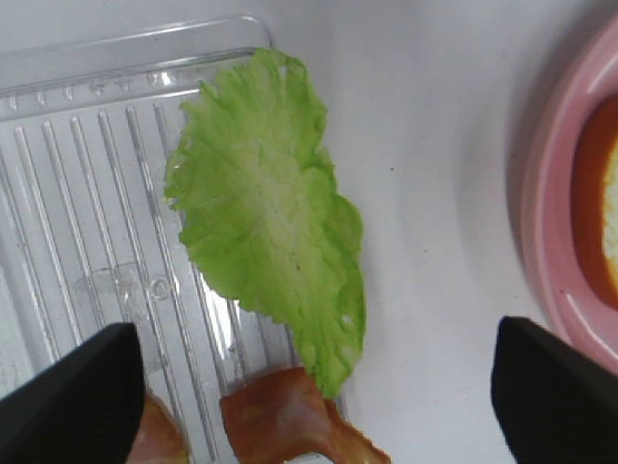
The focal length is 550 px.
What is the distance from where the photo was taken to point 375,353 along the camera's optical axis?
0.819ft

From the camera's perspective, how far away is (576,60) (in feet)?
0.701

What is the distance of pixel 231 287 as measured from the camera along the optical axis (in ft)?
0.764

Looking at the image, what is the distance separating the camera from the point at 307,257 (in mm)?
182

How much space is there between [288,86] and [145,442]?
168 millimetres

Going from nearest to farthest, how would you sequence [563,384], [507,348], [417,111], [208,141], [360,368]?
[563,384] < [507,348] < [208,141] < [417,111] < [360,368]

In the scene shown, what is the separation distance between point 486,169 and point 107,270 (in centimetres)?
16.7

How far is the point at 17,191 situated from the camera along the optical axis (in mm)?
225

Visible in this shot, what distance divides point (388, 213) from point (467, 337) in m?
0.069

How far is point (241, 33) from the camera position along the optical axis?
0.219 meters

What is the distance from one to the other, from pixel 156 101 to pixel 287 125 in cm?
7.5

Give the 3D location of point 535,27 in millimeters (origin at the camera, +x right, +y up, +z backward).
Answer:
(94, 85, -227)

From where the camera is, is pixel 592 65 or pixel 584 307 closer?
pixel 592 65

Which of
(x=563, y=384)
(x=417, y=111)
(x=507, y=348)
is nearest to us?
(x=563, y=384)

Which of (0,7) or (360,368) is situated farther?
(360,368)

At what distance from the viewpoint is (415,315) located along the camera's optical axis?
247 millimetres

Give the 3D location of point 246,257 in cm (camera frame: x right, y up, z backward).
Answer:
(-2.5, -1.0, -22.0)

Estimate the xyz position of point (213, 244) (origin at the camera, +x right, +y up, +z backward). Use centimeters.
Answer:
(-3.9, -0.5, -22.5)

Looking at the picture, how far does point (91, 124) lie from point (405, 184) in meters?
0.132

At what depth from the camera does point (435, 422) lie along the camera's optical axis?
0.847ft

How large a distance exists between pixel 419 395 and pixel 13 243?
0.613ft

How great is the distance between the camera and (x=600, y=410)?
3.24 inches
